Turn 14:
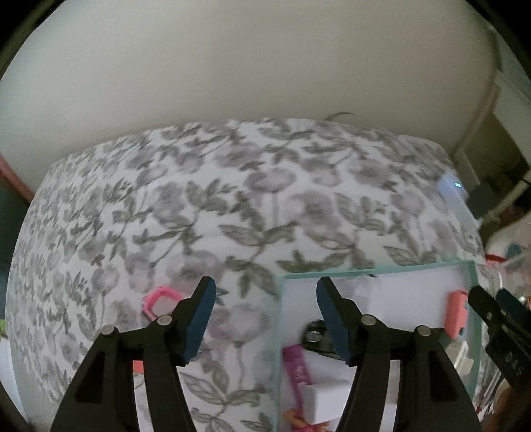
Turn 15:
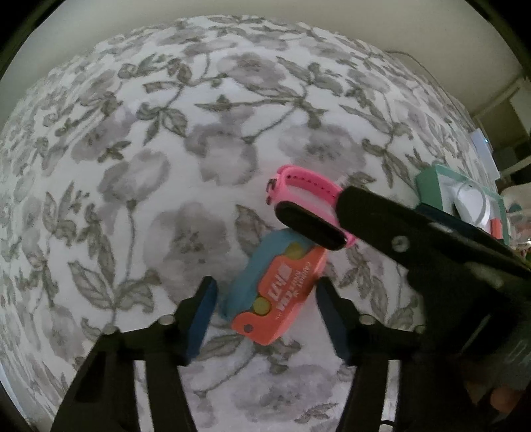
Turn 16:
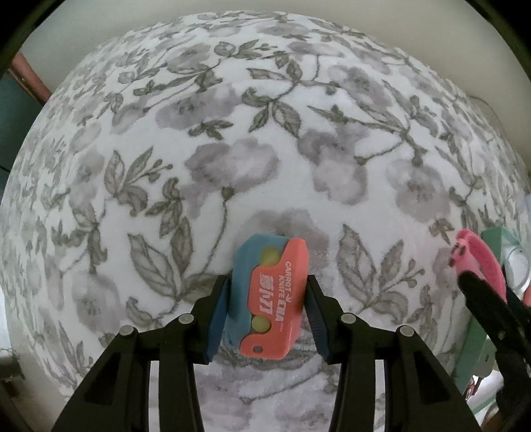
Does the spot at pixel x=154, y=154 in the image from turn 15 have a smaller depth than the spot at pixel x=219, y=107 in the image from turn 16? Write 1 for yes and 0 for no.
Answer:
1
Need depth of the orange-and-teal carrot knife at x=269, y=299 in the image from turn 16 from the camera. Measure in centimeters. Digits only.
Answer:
10.0
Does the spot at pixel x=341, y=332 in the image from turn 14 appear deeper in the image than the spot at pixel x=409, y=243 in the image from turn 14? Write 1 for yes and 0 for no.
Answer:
0
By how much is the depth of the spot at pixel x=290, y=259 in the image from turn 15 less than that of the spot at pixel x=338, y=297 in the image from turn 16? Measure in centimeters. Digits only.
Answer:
2.0
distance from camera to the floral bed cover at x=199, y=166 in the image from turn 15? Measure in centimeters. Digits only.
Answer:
12.7
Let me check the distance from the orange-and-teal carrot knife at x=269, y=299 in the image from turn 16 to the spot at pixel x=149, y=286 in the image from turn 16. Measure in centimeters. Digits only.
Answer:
8.7
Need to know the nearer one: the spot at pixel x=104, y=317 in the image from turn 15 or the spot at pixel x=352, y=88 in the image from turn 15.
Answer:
spot at pixel x=104, y=317 in the image from turn 15
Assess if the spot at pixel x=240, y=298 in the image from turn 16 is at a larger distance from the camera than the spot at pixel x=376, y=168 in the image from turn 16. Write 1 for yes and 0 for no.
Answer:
0
